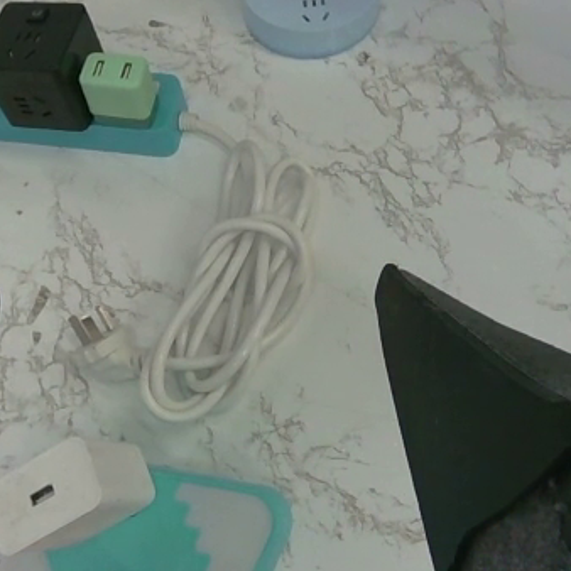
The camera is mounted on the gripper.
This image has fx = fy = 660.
Pushing the teal power strip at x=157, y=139 to the white charger moves it, in depth from the camera, closer
Camera depth of the green plug relative to the white charger: farther.
Sliding the teal power strip over to the white charger would move it in the image in this vertical direction: down.
